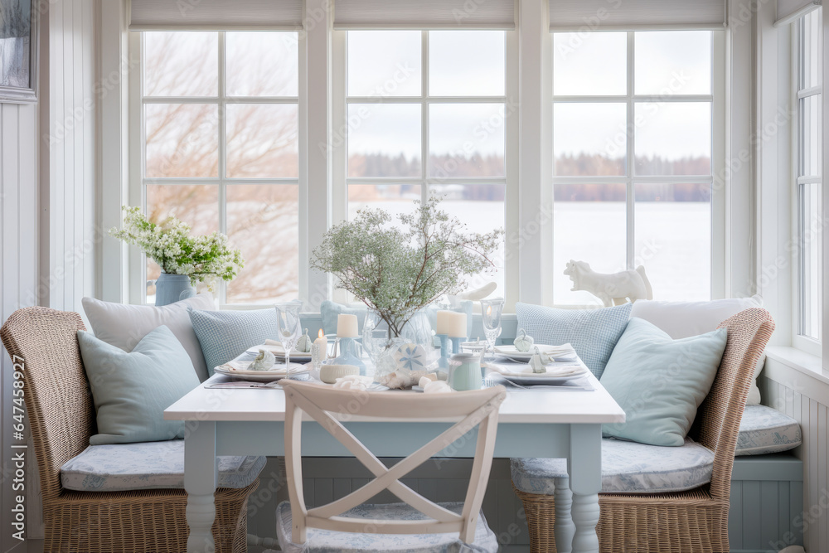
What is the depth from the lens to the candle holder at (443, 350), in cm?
202.0
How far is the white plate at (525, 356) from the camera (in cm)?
217.8
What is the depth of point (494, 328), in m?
1.999
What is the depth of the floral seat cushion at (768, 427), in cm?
234.0
